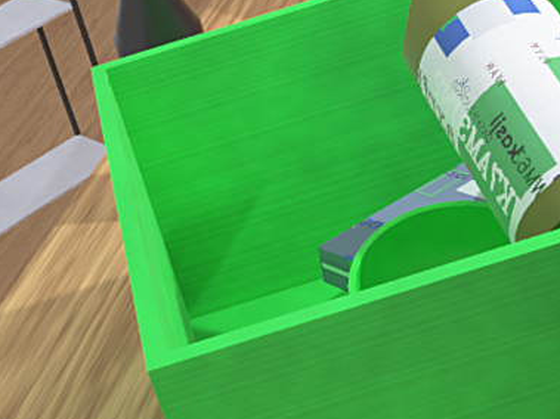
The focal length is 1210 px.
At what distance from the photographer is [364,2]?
0.631 m

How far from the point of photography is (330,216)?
692mm

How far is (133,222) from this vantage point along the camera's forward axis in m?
0.486

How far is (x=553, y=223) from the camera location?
44.3 cm

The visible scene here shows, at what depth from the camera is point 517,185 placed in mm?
460

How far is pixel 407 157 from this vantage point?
2.240 feet

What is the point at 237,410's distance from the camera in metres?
0.421

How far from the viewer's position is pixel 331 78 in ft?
2.128

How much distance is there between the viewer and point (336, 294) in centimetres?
69.7
